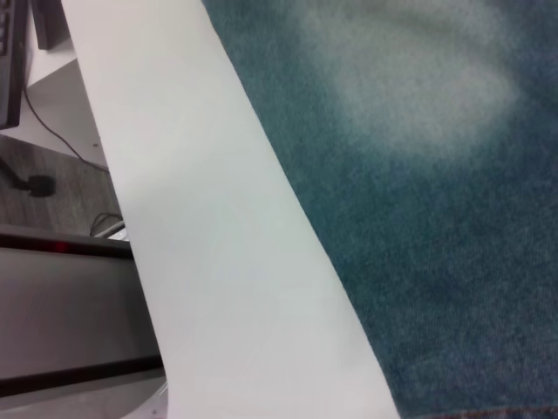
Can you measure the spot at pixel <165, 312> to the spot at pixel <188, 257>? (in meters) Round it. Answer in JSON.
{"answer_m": 0.03}
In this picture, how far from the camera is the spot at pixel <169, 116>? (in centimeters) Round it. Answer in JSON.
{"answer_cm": 29}
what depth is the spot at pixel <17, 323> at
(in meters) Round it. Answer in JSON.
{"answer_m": 0.50}
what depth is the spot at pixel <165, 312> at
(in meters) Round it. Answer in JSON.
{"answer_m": 0.28}
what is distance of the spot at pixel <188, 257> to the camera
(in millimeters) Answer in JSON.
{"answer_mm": 274}
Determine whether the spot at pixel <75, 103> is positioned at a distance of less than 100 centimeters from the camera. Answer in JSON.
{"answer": true}
